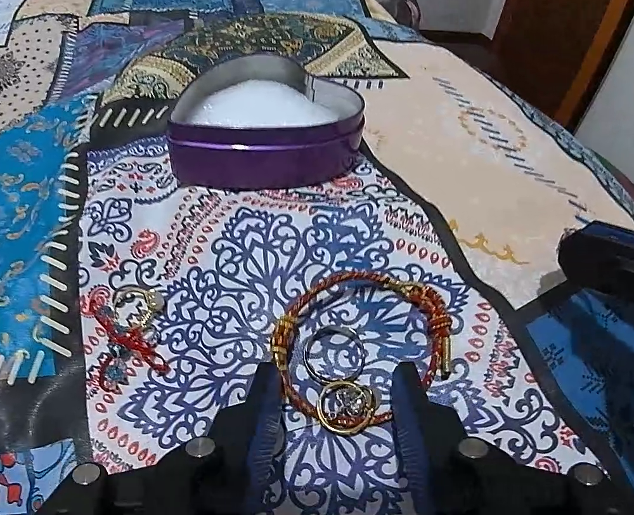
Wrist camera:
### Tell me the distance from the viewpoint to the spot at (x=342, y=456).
The distance from the camera to the spot at (x=342, y=456) is 113 millimeters.

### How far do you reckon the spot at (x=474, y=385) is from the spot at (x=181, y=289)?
The spot at (x=474, y=385) and the spot at (x=181, y=289) are 123 millimeters apart.

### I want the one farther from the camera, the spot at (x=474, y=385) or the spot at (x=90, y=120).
In this photo, of the spot at (x=474, y=385) and the spot at (x=90, y=120), the more distant one is the spot at (x=90, y=120).

